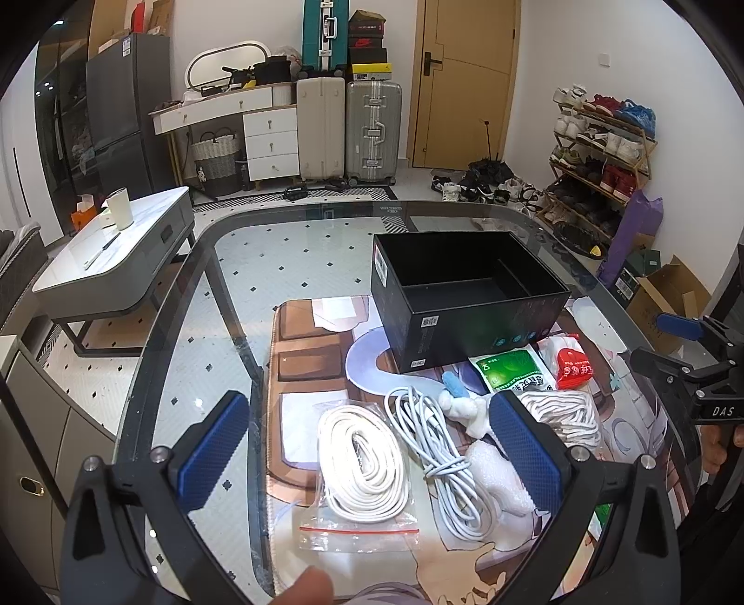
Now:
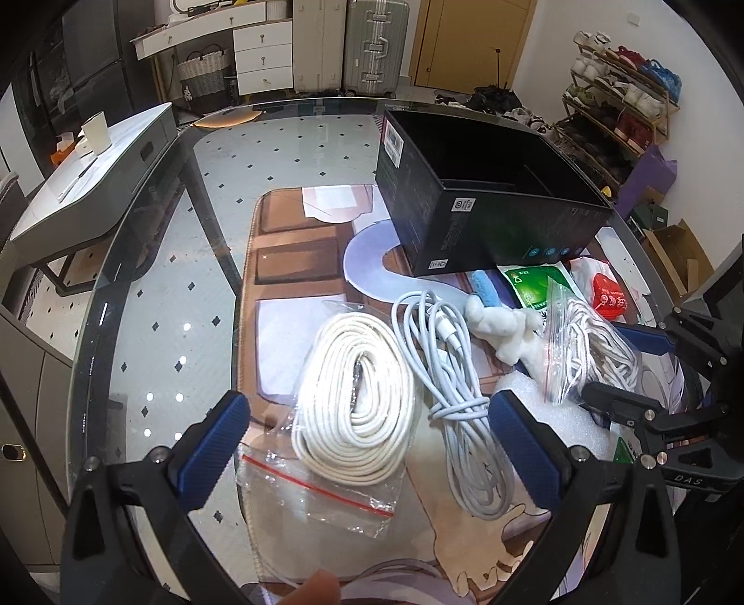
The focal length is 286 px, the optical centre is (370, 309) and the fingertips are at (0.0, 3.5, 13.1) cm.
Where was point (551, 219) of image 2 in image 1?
[511, 315]
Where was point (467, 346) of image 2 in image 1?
[443, 425]
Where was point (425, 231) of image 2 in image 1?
[404, 341]
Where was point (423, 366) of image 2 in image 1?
[413, 439]
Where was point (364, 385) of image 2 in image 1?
[364, 453]
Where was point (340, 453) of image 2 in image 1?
[356, 499]
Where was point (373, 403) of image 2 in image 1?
[374, 464]
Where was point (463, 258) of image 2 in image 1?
[440, 354]
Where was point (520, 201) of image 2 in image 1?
[478, 309]
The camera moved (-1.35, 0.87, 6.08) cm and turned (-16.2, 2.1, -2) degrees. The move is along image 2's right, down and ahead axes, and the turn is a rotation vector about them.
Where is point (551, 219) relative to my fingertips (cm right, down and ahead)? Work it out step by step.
Same point in image 1: (511, 315)
Lens distortion: too large to triangulate
Depth ≈ 16.5 cm
Right of the camera ≈ 12.7 cm
Down from the camera ≈ -6.3 cm
From the fingertips = (right, down, depth) − fingertips = (12.7, -6.3, 16.5) − (0.0, 3.5, 13.1) = (12.7, -9.8, 3.4) cm
Between the fingers? no
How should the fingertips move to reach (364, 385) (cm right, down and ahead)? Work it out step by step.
Same point in image 1: (364, 453)
Lens distortion: too large to triangulate
Depth ≈ 13.7 cm
Right of the camera = (x − centre x) × depth ÷ focal length = (364 − 370) × 13.7 ÷ 286 = -0.3 cm
Down from the camera = (y − centre y) × depth ÷ focal length = (385 − 309) × 13.7 ÷ 286 = 3.6 cm
From the fingertips = (right, down, depth) − fingertips = (-0.3, 3.6, 13.7) − (0.0, 3.5, 13.1) = (-0.3, 0.1, 0.6) cm
Between the fingers? maybe
